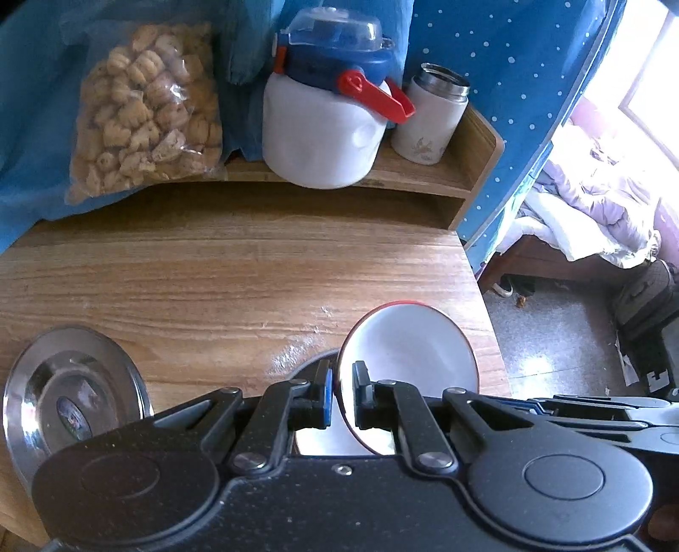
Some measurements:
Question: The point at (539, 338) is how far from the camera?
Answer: around 50.0 inches

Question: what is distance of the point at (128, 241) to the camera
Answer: around 11.4 inches

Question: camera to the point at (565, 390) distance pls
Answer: around 45.5 inches

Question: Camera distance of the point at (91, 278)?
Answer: around 10.1 inches

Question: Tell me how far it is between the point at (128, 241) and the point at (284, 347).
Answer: around 8.4 inches

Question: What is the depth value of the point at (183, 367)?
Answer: around 9.4 inches

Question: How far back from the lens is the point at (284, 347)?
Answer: around 10.5 inches

